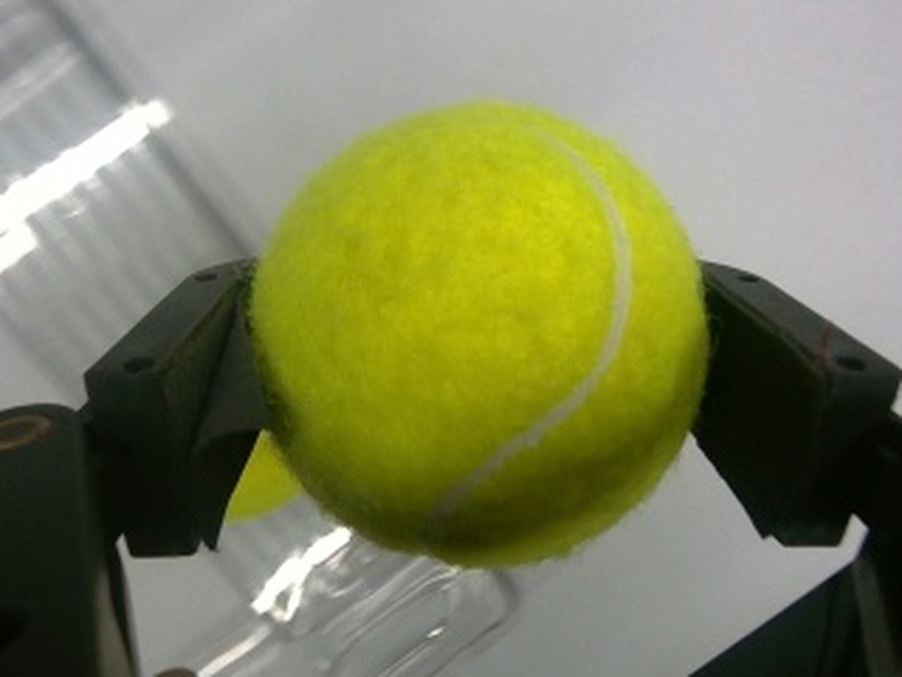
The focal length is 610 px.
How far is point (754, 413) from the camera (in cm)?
8.9
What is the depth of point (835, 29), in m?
0.23
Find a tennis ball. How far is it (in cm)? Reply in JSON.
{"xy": [480, 334], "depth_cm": 7.8}
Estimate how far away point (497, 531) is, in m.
0.08
